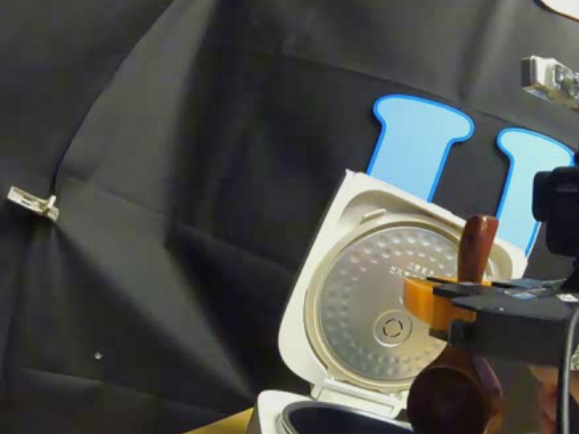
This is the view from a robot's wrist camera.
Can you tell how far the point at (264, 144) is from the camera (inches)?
28.5 inches.
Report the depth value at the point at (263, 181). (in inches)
28.1 inches.
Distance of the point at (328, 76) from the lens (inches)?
27.9 inches.
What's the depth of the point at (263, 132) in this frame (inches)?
28.7 inches.
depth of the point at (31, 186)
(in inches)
22.0 inches.
